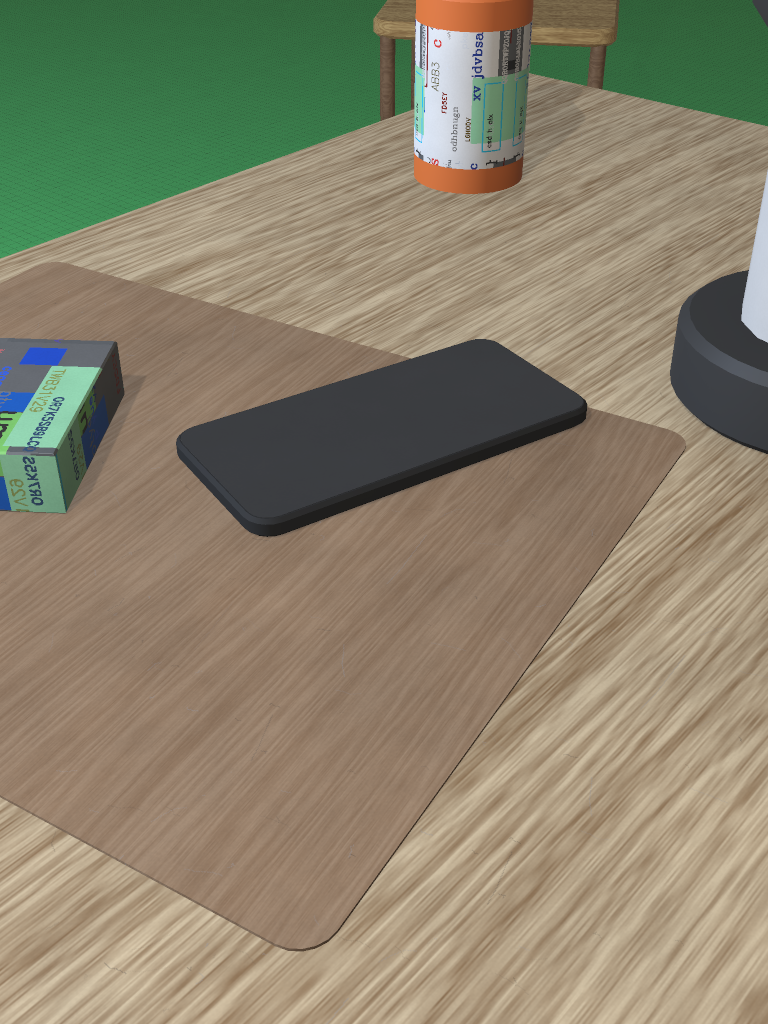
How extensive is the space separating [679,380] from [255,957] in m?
0.31

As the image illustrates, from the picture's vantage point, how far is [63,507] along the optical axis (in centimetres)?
44.4

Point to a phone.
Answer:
(375, 434)

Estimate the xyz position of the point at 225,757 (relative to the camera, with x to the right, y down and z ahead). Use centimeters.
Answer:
(-4.6, 7.1, 34.7)

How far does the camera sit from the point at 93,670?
1.236 ft

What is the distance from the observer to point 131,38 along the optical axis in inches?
151.38

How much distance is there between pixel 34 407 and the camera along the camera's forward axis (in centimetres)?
45.7

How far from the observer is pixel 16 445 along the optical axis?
0.43 m

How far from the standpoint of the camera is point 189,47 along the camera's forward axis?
12.314 ft

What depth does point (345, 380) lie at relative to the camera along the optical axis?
1.678ft

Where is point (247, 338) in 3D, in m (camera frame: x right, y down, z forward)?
(-0.064, -0.081, 0.561)

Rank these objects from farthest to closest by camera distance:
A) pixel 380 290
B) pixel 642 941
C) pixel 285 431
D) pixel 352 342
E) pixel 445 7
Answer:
pixel 445 7, pixel 380 290, pixel 352 342, pixel 285 431, pixel 642 941

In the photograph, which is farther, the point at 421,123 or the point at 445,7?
the point at 421,123

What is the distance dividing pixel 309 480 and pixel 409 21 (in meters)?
1.90

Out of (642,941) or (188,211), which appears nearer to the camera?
(642,941)

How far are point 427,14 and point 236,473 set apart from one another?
35.1 cm

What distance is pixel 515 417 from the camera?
19.14 inches

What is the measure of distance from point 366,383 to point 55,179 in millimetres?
2518
